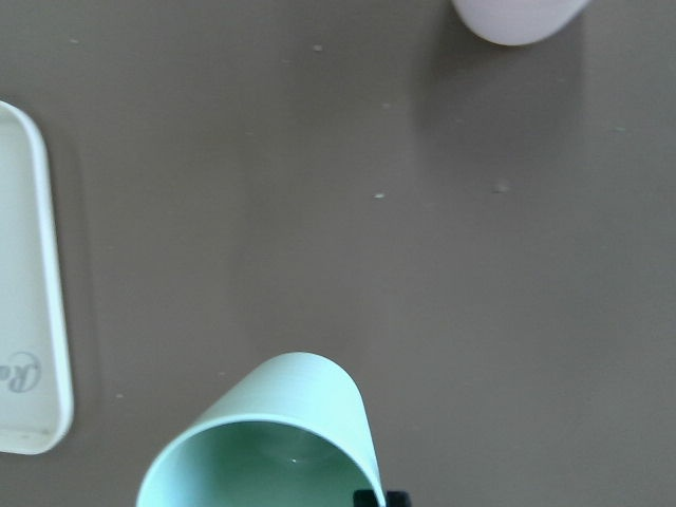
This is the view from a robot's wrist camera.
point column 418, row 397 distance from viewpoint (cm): 25.2
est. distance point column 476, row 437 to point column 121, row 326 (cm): 21.3
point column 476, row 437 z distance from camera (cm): 24.6
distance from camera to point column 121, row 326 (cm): 29.6
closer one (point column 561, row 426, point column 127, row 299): point column 561, row 426
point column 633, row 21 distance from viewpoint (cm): 21.3
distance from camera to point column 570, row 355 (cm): 23.2
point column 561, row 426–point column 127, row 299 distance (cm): 24.8
